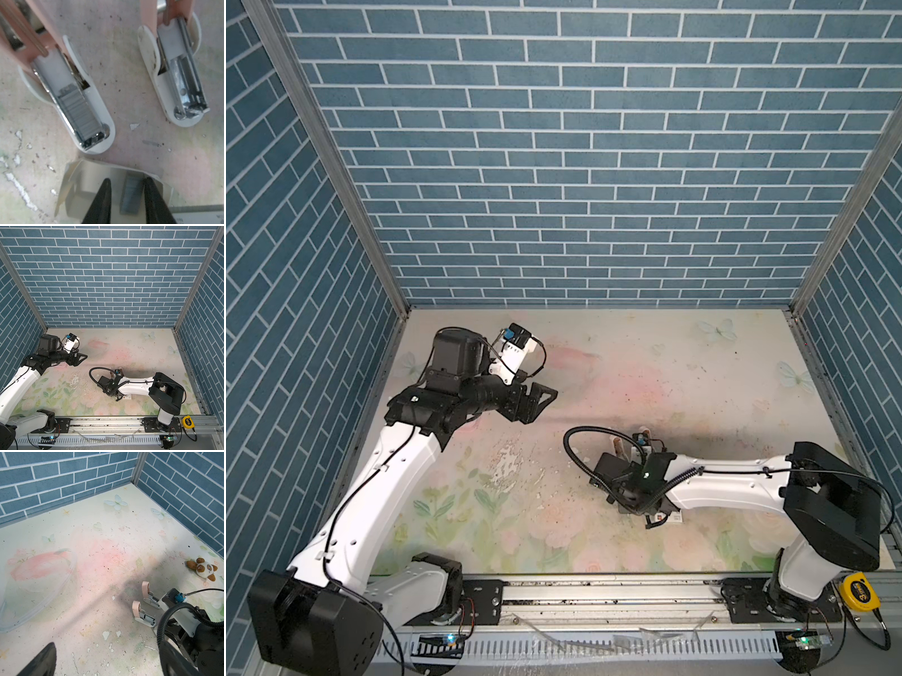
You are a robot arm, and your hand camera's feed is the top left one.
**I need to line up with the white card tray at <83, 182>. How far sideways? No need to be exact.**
1 inch left, roughly.

